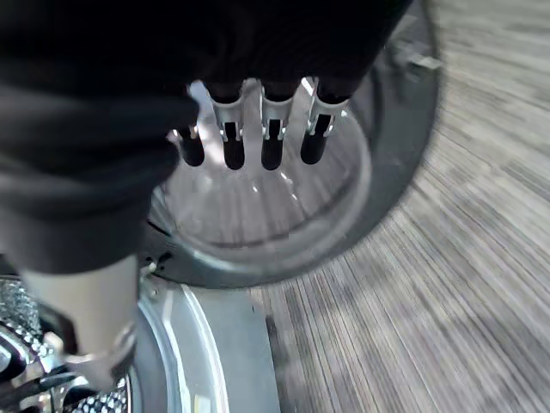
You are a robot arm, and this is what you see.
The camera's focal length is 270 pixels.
quick check: the spot at pixel (336, 97) or the spot at pixel (154, 266) closer to cam?
The spot at pixel (336, 97)
The spot at pixel (59, 62) from the spot at pixel (306, 147), distance?
15 cm
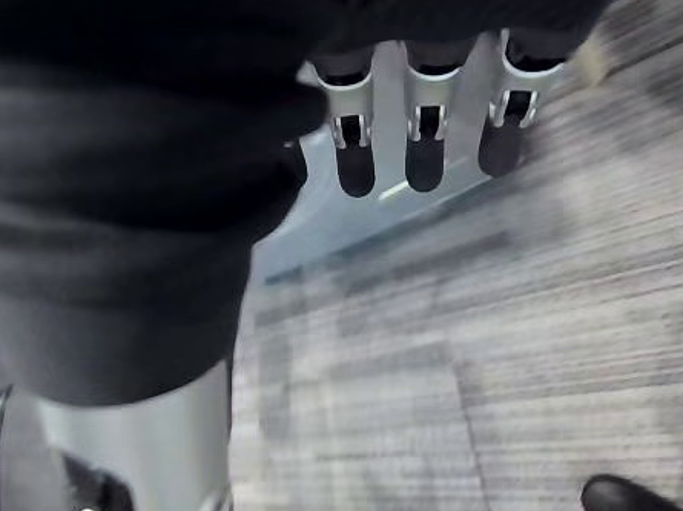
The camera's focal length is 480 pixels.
quick check: the spot at pixel (585, 209) or the spot at pixel (442, 20) closer to cam?
The spot at pixel (442, 20)
The spot at pixel (591, 17) from the spot at pixel (152, 510), distance?
12 cm
